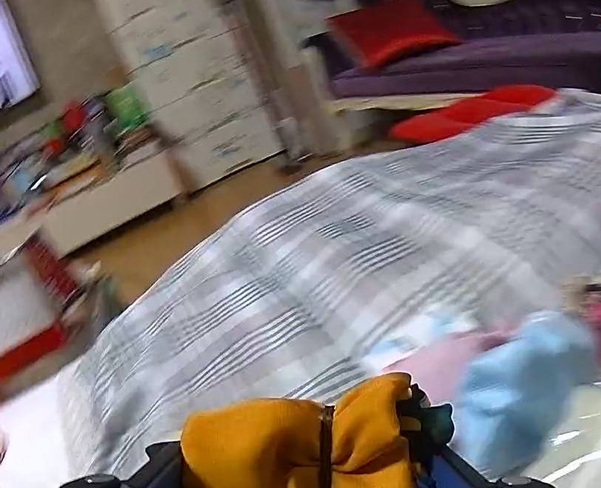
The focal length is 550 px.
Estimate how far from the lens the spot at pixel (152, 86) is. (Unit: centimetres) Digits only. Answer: 259.9
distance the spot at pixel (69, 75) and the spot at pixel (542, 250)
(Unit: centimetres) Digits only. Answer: 288.5
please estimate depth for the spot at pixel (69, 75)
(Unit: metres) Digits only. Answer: 2.717
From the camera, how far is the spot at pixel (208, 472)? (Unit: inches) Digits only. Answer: 4.4
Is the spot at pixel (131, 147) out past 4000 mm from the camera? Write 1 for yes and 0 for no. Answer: 0
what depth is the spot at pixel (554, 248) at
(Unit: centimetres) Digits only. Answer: 39.3
